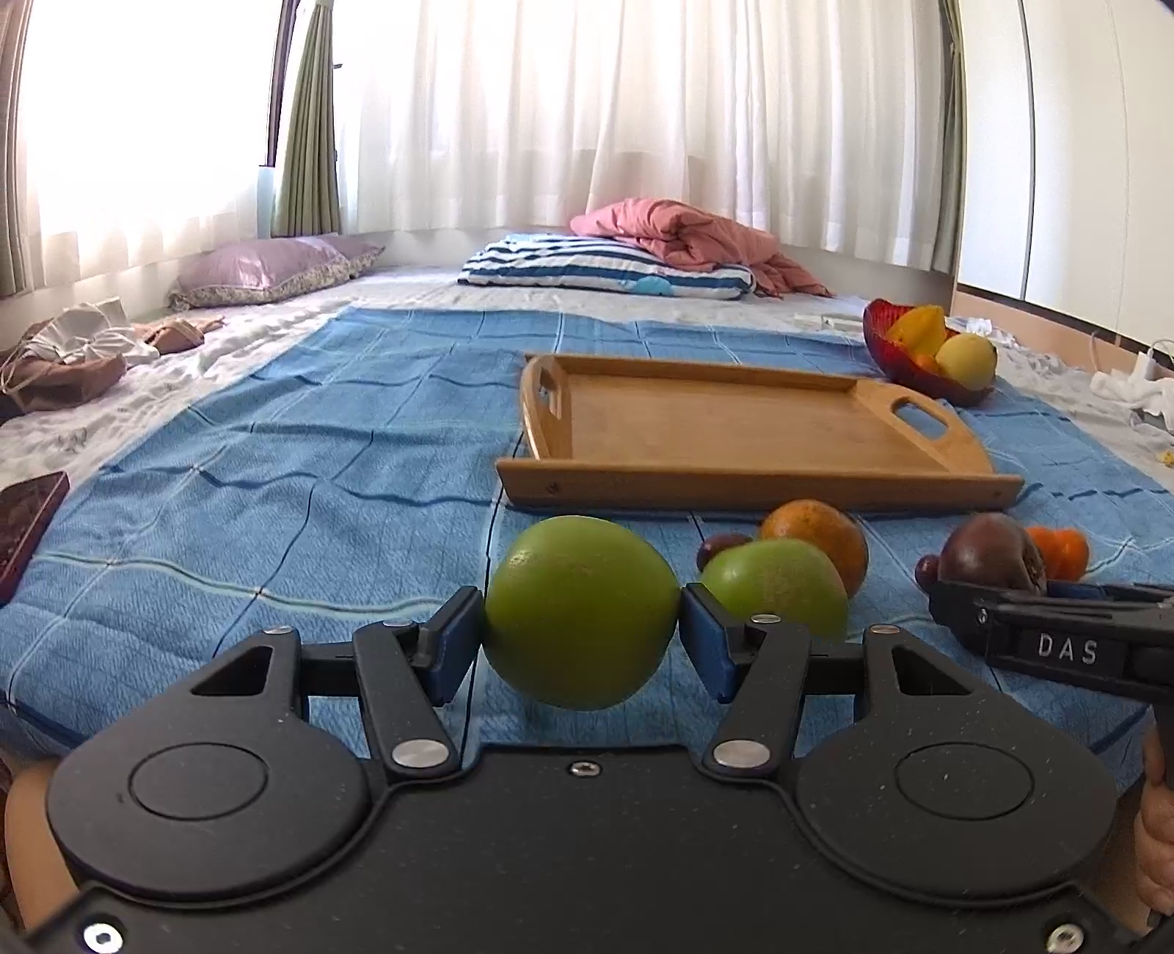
Query: Scanning the photo from top to bottom, which of the green fruit at (x=580, y=601) or the yellow fruit at (x=968, y=359) would you reach last?
(A) the yellow fruit
(B) the green fruit
Result: B
Query: Suppose a laser rangefinder on the camera measures both. Which reflection returns later, the green fruit at (x=580, y=601) or the yellow fruit at (x=968, y=359)?
(A) the green fruit
(B) the yellow fruit
Result: B
